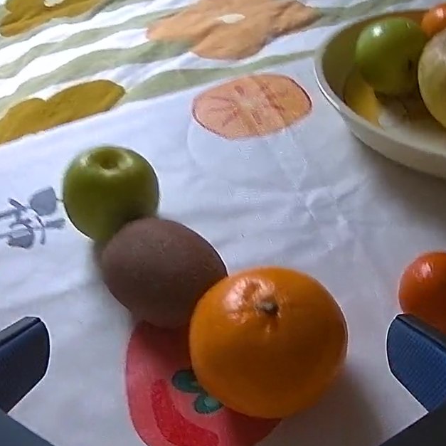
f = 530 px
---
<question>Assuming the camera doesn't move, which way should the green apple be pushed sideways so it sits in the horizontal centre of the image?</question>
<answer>Right</answer>
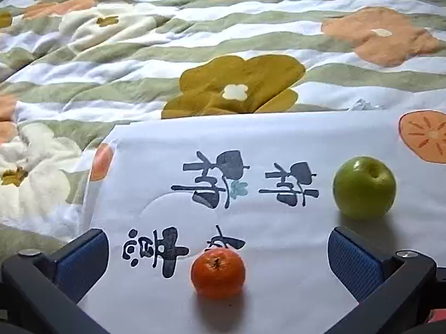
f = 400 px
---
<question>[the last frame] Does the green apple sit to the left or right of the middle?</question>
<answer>Right</answer>
